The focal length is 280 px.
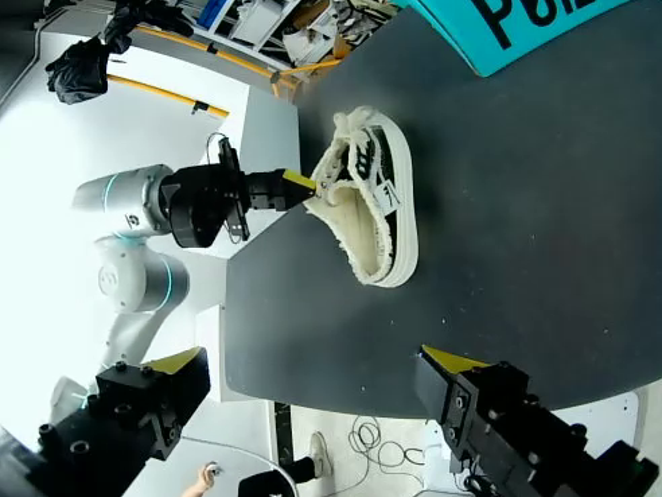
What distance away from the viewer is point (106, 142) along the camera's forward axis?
1.269m

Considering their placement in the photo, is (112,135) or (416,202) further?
(112,135)

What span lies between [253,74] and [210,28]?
1.931ft

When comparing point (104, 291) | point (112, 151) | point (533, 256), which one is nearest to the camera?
point (533, 256)

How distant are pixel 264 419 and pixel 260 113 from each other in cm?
175.7

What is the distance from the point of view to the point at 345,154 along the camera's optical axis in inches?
13.38

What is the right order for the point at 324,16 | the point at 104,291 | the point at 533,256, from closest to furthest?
the point at 533,256, the point at 104,291, the point at 324,16

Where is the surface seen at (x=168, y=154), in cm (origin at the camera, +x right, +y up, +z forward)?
(-103.7, 61.6, 154.5)

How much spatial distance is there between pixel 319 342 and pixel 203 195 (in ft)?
0.923

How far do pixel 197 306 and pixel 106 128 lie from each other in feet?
4.285

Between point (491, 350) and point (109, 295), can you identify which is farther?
point (109, 295)

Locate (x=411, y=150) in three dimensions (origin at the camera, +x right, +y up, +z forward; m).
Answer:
(0.110, 0.134, 0.361)

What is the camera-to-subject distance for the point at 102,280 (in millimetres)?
290

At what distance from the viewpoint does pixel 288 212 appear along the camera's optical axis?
0.575 m

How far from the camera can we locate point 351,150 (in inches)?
12.31

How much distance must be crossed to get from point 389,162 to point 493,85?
17.7 centimetres

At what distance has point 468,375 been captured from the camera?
0.074 meters

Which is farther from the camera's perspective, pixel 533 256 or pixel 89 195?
pixel 89 195

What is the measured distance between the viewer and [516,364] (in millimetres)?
210

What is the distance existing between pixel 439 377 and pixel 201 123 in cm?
210.0

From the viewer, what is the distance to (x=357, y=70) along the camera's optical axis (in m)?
0.494

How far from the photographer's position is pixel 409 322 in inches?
12.39

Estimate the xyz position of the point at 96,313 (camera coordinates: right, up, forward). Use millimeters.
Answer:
(-1224, -337, 1081)
